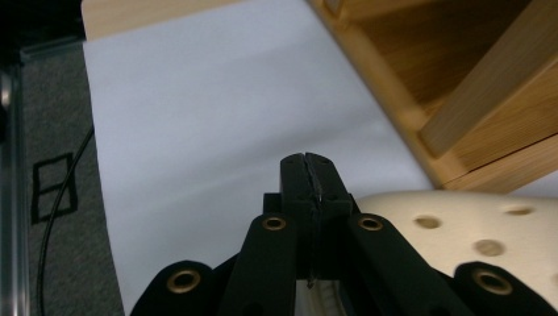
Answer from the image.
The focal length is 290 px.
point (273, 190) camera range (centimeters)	18
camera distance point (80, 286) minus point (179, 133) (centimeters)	60
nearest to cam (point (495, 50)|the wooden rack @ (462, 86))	point (495, 50)
